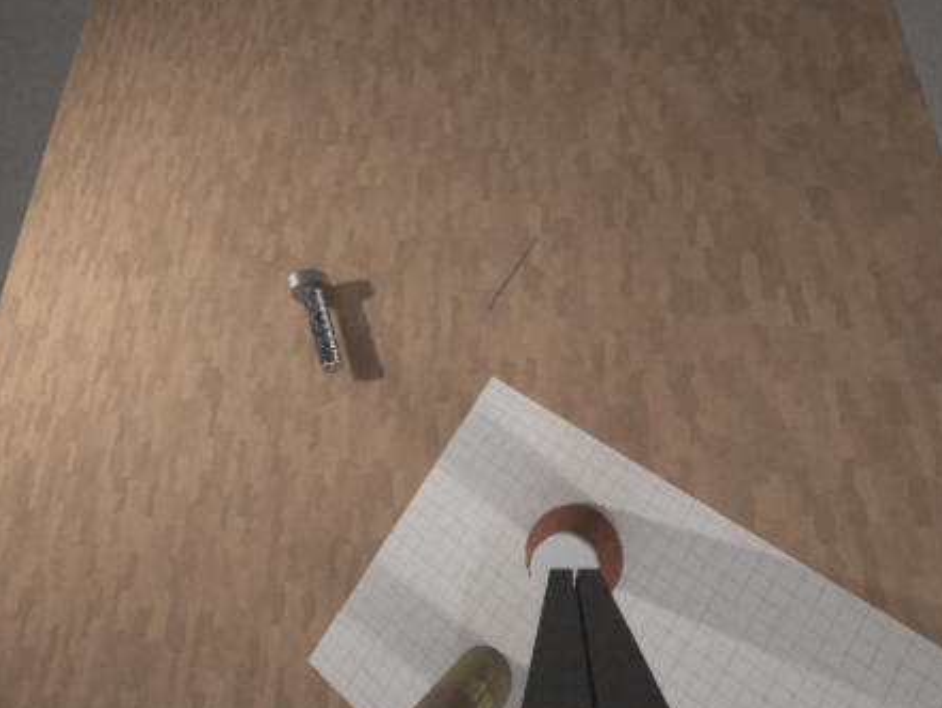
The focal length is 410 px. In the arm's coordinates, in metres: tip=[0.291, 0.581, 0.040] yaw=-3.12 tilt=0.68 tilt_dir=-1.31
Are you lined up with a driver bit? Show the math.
Driver bit: at (508, 274)
Going straight down, the gripper lands at: (592, 537)
Offset right in the image ≈ -0.073 m
Offset up in the image ≈ 0.220 m
Image right, in the arm's axes = (cos(yaw), sin(yaw)) = (cos(-3.12), sin(-3.12)) = (-1.000, -0.022)
Image up, in the arm's axes = (-sin(yaw), cos(yaw)) = (0.022, -1.000)
Move = offset right × image right + offset up × image up = -0.073 × (-1.000, -0.022) + 0.220 × (0.022, -1.000) = (0.078, -0.218) m
Goal = tip + move = (0.291, 0.581) + (0.078, -0.218) = (0.369, 0.363) m
Distance to move = √(0.078² + (-0.218)²) = 0.232 m
Lined up (within 0.02 m)? 0.232 ≥ 0.02, so no
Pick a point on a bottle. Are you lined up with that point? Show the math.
Bottle: at (572, 546)
Going straight down, the gripper lands at: (592, 537)
Offset right in the image ≈ -0.008 m
Offset up in the image ≈ -0.001 m
Image right, in the arm's axes = (cos(yaw), sin(yaw)) = (cos(-3.12), sin(-3.12)) = (-1.000, -0.022)
Image up, in the arm's axes = (-sin(yaw), cos(yaw)) = (0.022, -1.000)
Move = offset right × image right + offset up × image up = -0.008 × (-1.000, -0.022) + (-0.001) × (0.022, -1.000) = (0.008, 0.001) m
Goal = tip + move = (0.291, 0.581) + (0.008, 0.001) = (0.299, 0.582) m
Distance to move = √(0.008² + 0.001²) = 0.008 m
Lined up (within 0.02 m)? 0.008 < 0.02, so yes
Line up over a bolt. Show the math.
Bolt: at (314, 297)
Going straight down, the gripper lands at: (592, 537)
Offset right in the image ≈ -0.258 m
Offset up in the image ≈ 0.205 m
Image right, in the arm's axes = (cos(yaw), sin(yaw)) = (cos(-3.12), sin(-3.12)) = (-1.000, -0.022)
Image up, in the arm's axes = (-sin(yaw), cos(yaw)) = (0.022, -1.000)
Move = offset right × image right + offset up × image up = -0.258 × (-1.000, -0.022) + 0.205 × (0.022, -1.000) = (0.263, -0.199) m
Goal = tip + move = (0.291, 0.581) + (0.263, -0.199) = (0.554, 0.382) m
Distance to move = √(0.263² + (-0.199)²) = 0.330 m
Lined up before the move (within 0.02 m)? 0.330 ≥ 0.02, so no
